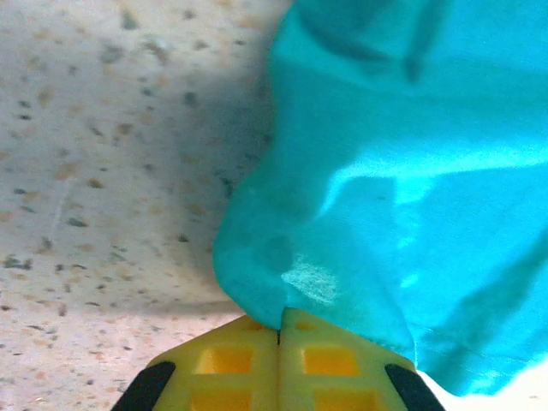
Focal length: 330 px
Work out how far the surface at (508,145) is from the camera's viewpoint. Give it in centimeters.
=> 6.9 centimeters
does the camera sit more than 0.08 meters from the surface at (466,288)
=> yes
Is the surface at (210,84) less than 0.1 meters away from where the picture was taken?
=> yes
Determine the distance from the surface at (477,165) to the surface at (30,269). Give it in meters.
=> 0.104 meters
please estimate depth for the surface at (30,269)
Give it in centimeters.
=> 7.7 centimeters
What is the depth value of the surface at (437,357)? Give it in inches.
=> 4.6 inches
